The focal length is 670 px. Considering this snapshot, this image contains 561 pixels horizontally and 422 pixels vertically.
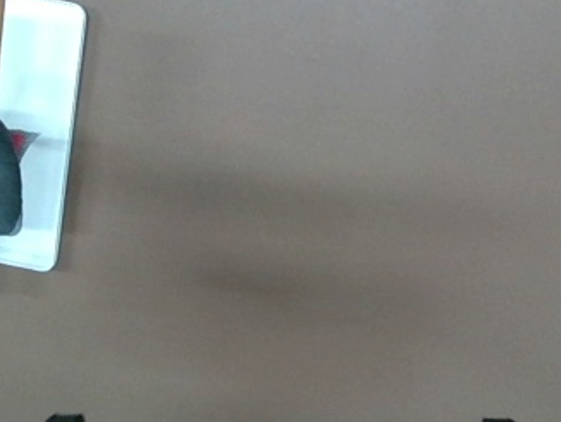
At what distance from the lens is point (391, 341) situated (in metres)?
0.616

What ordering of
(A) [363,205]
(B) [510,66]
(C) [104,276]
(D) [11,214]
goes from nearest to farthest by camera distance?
(D) [11,214] → (B) [510,66] → (A) [363,205] → (C) [104,276]

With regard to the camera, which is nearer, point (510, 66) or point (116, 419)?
point (510, 66)

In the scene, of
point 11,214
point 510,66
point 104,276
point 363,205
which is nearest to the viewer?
point 11,214

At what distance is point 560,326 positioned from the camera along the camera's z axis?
23.53 inches

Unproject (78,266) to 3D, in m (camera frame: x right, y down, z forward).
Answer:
(-0.183, 0.049, 0.625)

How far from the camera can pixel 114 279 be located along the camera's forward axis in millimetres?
625

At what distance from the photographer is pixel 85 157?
1.962 ft

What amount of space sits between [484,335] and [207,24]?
14.57 inches

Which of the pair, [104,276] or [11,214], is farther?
[104,276]

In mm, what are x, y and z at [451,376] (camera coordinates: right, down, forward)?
(160, 154, 619)

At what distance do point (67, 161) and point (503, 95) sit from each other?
382 millimetres

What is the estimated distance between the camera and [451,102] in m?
0.556

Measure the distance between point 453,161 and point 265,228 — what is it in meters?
0.175

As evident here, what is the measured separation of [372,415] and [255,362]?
0.402 feet

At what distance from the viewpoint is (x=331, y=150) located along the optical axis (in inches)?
22.67

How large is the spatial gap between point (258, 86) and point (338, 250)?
0.160 m

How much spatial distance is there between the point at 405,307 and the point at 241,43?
0.902 ft

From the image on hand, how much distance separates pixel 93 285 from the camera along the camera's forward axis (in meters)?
0.628

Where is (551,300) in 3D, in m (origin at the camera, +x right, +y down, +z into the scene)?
(0.246, 0.081, 0.592)

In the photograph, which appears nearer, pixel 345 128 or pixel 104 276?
pixel 345 128

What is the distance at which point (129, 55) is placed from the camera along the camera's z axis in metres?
0.571

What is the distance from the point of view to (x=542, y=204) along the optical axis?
1.872 ft
